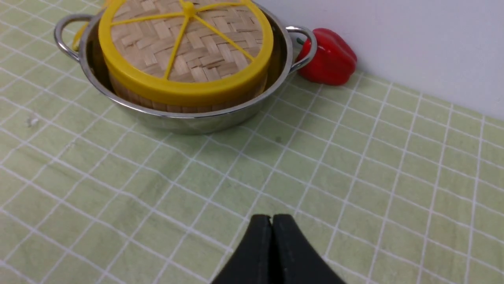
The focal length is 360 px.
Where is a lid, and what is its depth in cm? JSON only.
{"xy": [177, 43], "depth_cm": 43.2}
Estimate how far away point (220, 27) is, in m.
0.460
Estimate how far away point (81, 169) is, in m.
0.430
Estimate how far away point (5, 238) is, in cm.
37.1
